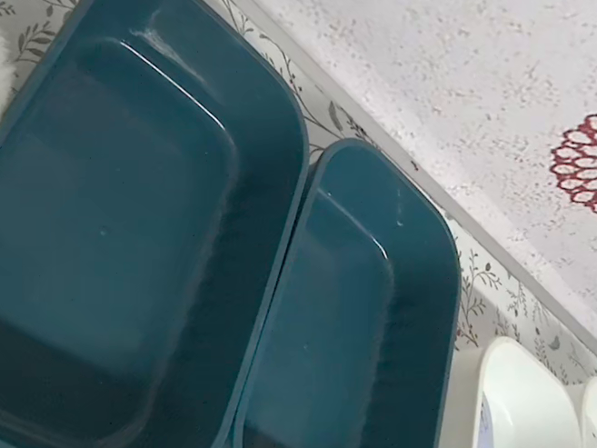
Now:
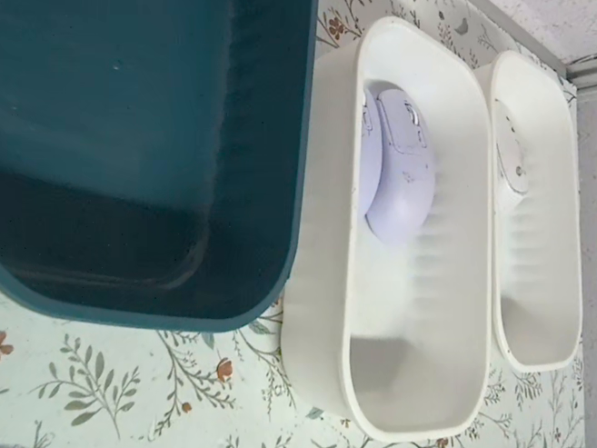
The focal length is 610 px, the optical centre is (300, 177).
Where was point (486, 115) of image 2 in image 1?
[577, 431]
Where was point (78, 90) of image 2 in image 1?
[282, 355]
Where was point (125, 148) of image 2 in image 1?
[303, 404]
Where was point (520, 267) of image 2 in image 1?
out of view
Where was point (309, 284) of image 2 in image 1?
out of view
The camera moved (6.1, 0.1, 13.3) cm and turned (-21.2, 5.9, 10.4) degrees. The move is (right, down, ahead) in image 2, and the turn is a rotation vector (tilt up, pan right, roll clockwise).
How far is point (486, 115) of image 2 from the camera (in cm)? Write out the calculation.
Match in image 1: (577, 431)
Lens distortion: small, but non-square pixels can throw off triangulation
Depth ≈ 46.8 cm
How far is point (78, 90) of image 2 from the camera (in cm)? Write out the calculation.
Match in image 1: (282, 355)
Lens distortion: small, but non-square pixels can throw off triangulation
Depth ≈ 30.8 cm
